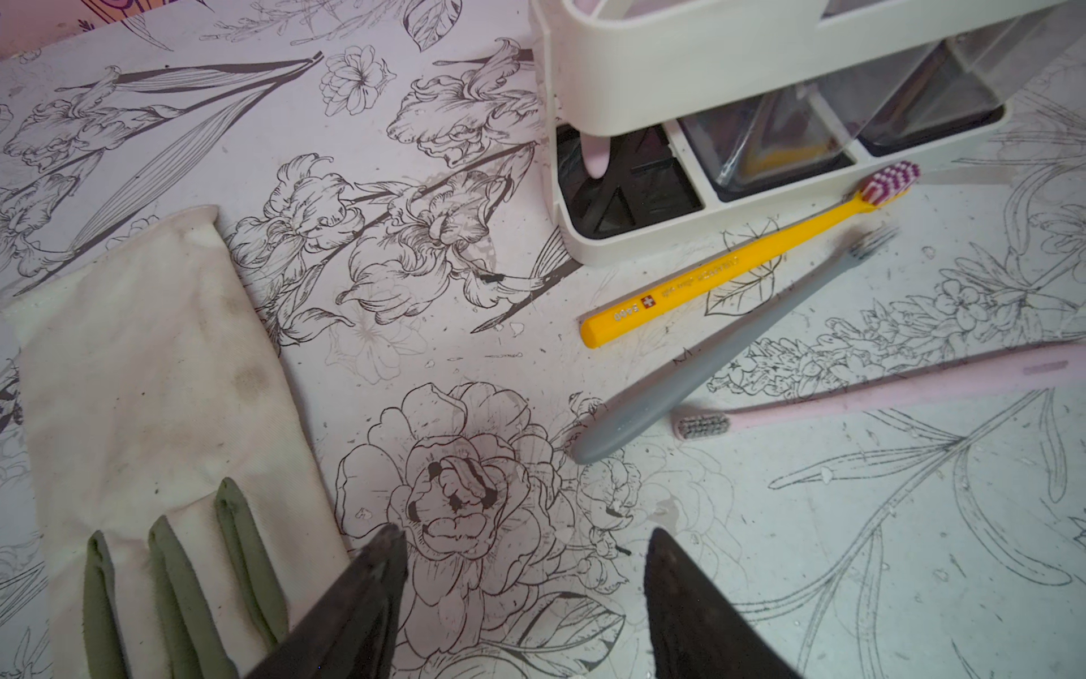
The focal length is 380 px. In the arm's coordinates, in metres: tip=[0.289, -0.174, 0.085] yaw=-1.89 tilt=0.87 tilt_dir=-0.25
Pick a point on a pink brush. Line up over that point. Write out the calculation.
Pink brush: at (956, 385)
Going straight down, the gripper lands at: (540, 528)
Gap right in the image ≈ 0.184 m
Gap up in the image ≈ 0.053 m
Image right, in the arm's axes = (cos(yaw), sin(yaw)) = (cos(-1.89), sin(-1.89)) = (-0.314, -0.949)
Image up, in the arm's axes = (-sin(yaw), cos(yaw)) = (0.949, -0.314)
Move = gap right × image right + gap up × image up = 0.184 × (-0.314, -0.949) + 0.053 × (0.949, -0.314) = (-0.007, -0.191) m
Goal = tip + move = (0.289, -0.174) + (-0.007, -0.191) = (0.282, -0.365) m
Length of the move = √((-0.007)² + (-0.191)²) = 0.191 m
Lined up before moving (within 0.02 m)? 0.191 ≥ 0.02, so no
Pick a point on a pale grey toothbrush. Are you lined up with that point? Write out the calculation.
Pale grey toothbrush: at (646, 406)
Going straight down, the gripper lands at: (540, 528)
Gap right in the image ≈ 0.049 m
Gap up in the image ≈ 0.046 m
Image right, in the arm's axes = (cos(yaw), sin(yaw)) = (cos(-1.89), sin(-1.89)) = (-0.314, -0.949)
Image up, in the arm's axes = (-sin(yaw), cos(yaw)) = (0.949, -0.314)
Move = gap right × image right + gap up × image up = 0.049 × (-0.314, -0.949) + 0.046 × (0.949, -0.314) = (0.028, -0.061) m
Goal = tip + move = (0.289, -0.174) + (0.028, -0.061) = (0.317, -0.235) m
Length of the move = √(0.028² + (-0.061)²) = 0.067 m
Lined up (within 0.02 m)? 0.067 ≥ 0.02, so no
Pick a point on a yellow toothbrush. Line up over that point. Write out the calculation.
Yellow toothbrush: at (899, 175)
Going straight down, the gripper lands at: (540, 528)
Gap right in the image ≈ 0.179 m
Gap up in the image ≈ 0.146 m
Image right, in the arm's axes = (cos(yaw), sin(yaw)) = (cos(-1.89), sin(-1.89)) = (-0.314, -0.949)
Image up, in the arm's axes = (-sin(yaw), cos(yaw)) = (0.949, -0.314)
Move = gap right × image right + gap up × image up = 0.179 × (-0.314, -0.949) + 0.146 × (0.949, -0.314) = (0.082, -0.216) m
Goal = tip + move = (0.289, -0.174) + (0.082, -0.216) = (0.371, -0.390) m
Length of the move = √(0.082² + (-0.216)²) = 0.231 m
Lined up before moving (within 0.02 m)? 0.231 ≥ 0.02, so no
